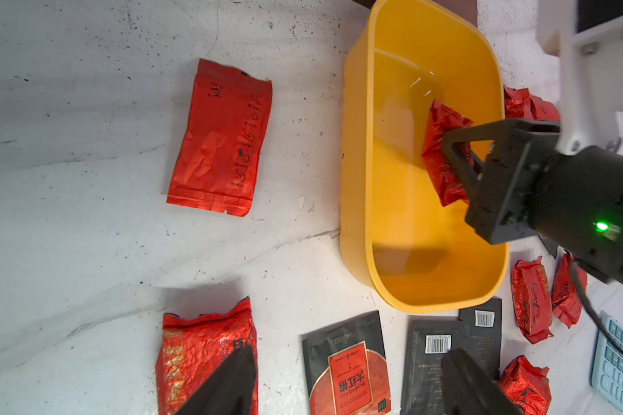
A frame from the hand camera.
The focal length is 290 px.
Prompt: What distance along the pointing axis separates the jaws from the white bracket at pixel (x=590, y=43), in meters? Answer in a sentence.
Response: I'd say 0.105 m.

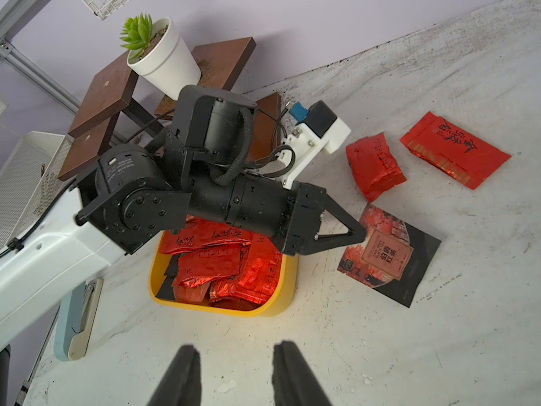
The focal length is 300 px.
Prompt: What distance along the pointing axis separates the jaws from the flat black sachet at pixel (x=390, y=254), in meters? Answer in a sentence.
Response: I'd say 0.205 m.

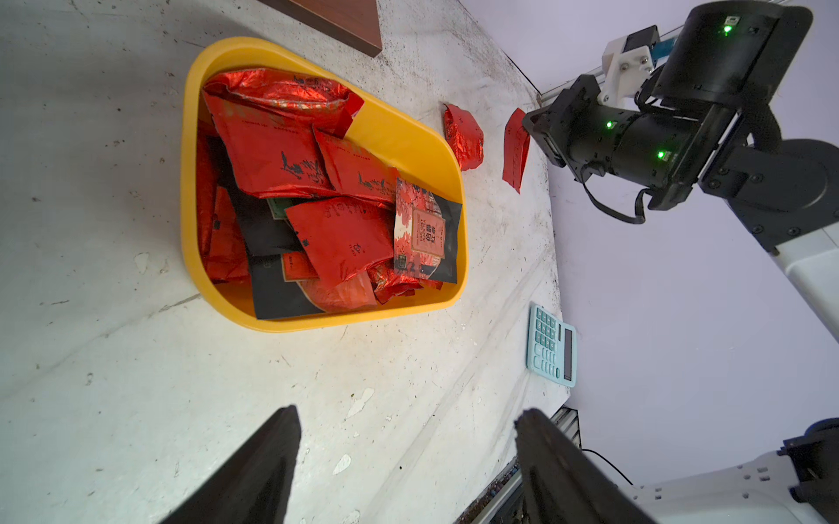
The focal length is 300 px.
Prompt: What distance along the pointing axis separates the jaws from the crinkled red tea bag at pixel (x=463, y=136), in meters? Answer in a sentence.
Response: I'd say 0.377 m.

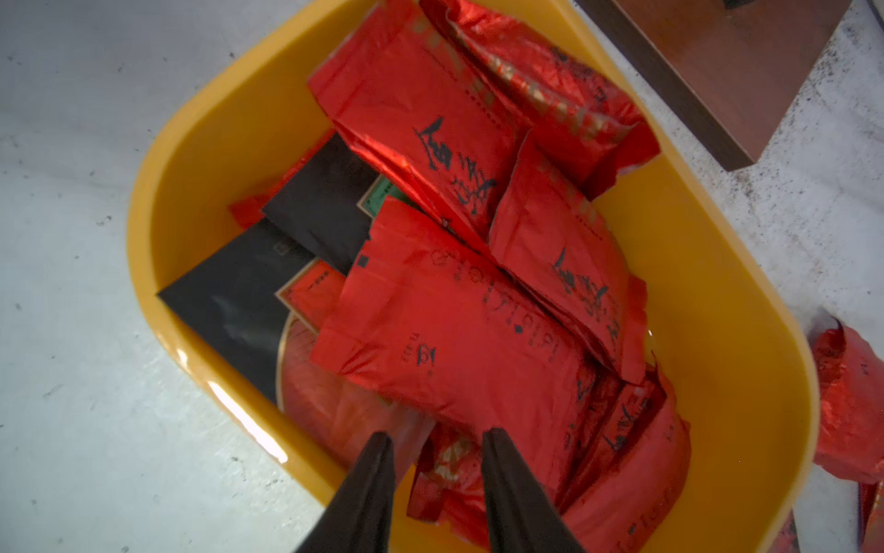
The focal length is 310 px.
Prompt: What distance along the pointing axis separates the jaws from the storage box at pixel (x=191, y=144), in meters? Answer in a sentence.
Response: I'd say 0.030 m.

